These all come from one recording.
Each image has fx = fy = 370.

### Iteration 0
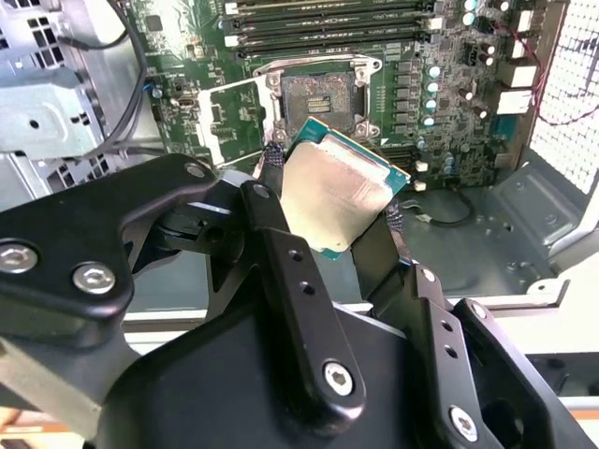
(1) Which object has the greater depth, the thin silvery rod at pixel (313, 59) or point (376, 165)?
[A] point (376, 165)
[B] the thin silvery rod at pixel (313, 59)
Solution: B
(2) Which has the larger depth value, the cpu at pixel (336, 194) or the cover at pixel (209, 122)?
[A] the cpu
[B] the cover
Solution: B
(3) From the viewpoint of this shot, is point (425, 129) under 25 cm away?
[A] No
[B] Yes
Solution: A
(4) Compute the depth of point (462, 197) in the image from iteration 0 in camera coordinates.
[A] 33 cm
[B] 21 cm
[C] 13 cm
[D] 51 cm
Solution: A
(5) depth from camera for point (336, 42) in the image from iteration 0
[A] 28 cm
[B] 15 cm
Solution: A

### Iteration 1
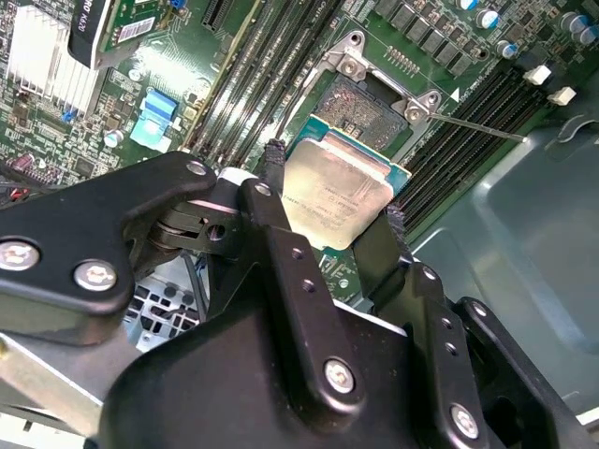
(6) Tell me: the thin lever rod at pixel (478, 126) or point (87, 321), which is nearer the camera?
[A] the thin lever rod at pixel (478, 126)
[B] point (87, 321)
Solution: B
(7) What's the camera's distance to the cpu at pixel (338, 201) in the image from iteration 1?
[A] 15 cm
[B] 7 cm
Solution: A

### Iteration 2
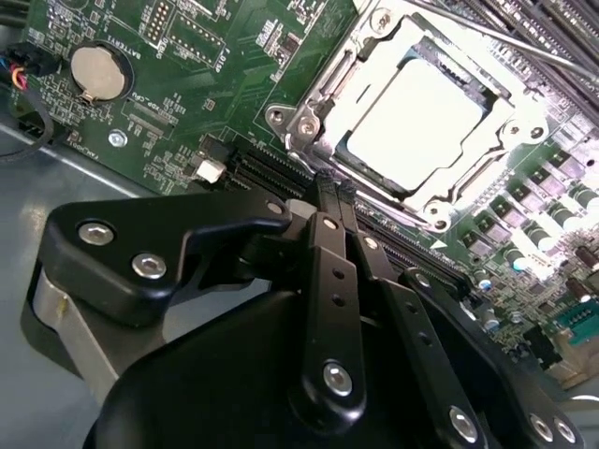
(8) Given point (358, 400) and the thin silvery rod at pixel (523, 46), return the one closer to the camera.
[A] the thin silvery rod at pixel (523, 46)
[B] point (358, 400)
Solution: B
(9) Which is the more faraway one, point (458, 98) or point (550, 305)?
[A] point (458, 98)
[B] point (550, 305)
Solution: B
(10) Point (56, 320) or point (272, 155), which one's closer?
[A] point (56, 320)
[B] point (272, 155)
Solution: A
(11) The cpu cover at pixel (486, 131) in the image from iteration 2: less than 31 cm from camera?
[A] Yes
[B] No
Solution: A
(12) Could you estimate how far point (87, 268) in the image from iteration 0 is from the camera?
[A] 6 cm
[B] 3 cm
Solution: A
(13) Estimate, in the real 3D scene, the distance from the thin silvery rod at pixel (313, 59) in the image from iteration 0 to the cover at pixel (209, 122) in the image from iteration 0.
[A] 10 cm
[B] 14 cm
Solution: A
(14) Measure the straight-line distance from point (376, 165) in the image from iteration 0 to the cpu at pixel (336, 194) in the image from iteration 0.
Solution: 2 cm
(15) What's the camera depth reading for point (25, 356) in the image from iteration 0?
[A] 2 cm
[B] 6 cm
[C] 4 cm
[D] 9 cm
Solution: B
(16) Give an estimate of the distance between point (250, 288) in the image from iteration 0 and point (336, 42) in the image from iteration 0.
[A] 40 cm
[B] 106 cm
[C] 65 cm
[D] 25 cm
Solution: D
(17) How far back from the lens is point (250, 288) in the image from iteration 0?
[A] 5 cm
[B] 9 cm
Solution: B
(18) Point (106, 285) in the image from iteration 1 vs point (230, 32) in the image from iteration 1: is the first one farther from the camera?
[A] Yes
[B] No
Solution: B
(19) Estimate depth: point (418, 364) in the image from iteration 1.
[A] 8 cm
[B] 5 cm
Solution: A
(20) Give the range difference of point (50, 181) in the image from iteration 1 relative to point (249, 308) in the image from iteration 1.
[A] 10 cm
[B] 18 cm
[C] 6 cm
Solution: B
